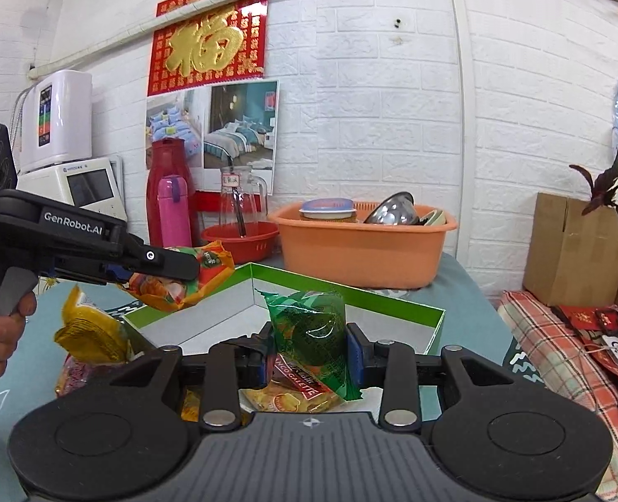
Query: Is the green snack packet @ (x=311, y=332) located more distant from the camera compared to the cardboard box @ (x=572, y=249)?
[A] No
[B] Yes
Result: A
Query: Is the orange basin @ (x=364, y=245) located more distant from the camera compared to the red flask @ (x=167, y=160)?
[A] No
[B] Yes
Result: A
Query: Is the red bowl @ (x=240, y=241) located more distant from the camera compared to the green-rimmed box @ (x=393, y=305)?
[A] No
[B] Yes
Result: B
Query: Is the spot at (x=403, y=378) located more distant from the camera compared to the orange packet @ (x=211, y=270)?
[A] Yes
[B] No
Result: B
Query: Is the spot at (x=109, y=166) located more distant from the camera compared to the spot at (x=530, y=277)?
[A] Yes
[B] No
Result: A
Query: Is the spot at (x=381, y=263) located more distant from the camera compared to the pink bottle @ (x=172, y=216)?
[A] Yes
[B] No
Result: B
